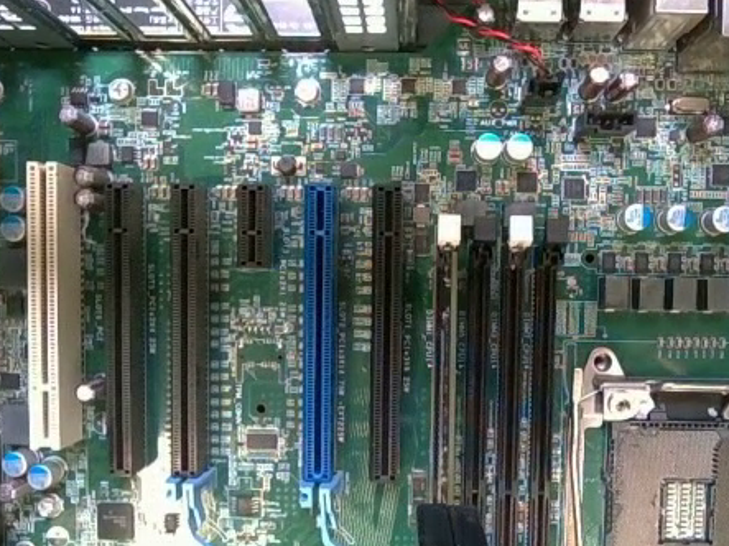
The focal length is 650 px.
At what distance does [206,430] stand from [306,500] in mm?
41

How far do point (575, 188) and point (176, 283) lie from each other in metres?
0.125

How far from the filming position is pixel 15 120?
0.699 feet

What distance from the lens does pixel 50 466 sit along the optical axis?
0.203 metres

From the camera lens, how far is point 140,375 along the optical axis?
206 millimetres

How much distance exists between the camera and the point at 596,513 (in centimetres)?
19.5

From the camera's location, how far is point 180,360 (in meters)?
0.202

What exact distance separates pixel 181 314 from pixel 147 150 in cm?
5.4

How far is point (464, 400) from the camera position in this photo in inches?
7.83

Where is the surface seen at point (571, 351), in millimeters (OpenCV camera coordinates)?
(65, 25, 198)

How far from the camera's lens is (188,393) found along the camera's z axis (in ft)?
0.659

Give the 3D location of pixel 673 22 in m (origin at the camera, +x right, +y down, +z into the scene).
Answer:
(0.085, -0.069, 0.179)

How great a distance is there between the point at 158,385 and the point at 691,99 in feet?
0.620

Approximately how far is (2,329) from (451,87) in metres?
0.161

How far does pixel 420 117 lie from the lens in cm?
20.5

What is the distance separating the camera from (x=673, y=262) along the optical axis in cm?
19.6

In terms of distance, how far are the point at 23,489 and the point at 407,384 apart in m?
0.124

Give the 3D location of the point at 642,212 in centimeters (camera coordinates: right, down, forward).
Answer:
(8.3, -1.8, 19.1)
